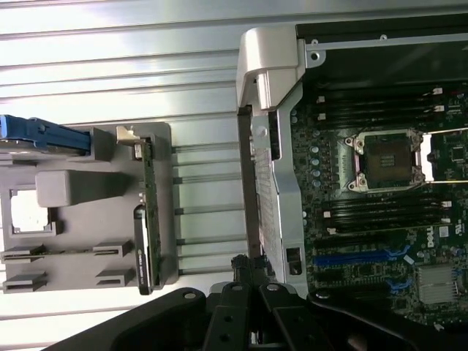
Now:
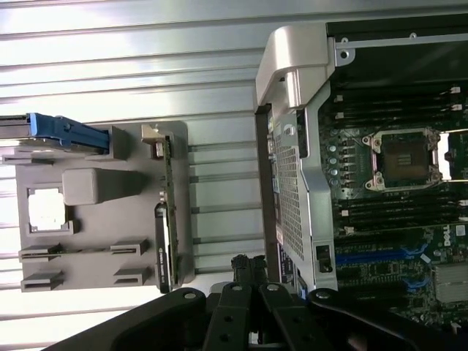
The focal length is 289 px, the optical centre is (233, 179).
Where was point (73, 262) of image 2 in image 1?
[56, 263]
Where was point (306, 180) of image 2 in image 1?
[276, 182]
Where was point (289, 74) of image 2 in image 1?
[261, 75]
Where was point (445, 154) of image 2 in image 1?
[428, 155]
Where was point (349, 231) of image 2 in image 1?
[331, 232]
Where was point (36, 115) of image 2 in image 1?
[6, 117]
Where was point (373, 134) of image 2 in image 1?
[356, 135]
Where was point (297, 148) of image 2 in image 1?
[270, 150]
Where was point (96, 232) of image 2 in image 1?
[79, 233]
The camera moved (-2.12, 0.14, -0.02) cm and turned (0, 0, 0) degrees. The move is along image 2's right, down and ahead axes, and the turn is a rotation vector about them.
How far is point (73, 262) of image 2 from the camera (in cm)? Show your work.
Same point in image 1: (56, 263)
Lens distortion: small
Corrected for the turn = (56, 263) rotated by (0, 0, 0) degrees = (56, 263)
Disparity in x = 56 - 73 = -17 px
Pixels from centre = 56 - 233 = -177 px
Depth = (focal length · move right - pixels from centre · move ahead) / disparity = (289 · (-2.12) - (-177) · (-0.02)) / (-17) = (-612.68 - 3.54) / (-17) = -616.22 / (-17) = 36.2 cm
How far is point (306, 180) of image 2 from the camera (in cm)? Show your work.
Same point in image 1: (276, 182)
Lens distortion: small
Corrected for the turn = (276, 182) rotated by (0, 0, 0) degrees = (276, 182)
Disparity in x = 276 - 306 = -30 px
Pixels from centre = 276 - 233 = 43 px
Depth = (focal length · move right - pixels from centre · move ahead) / disparity = (289 · (-2.12) - 43 · (-0.02)) / (-30) = (-612.68 - (-0.86)) / (-30) = -611.82 / (-30) = 20.4 cm
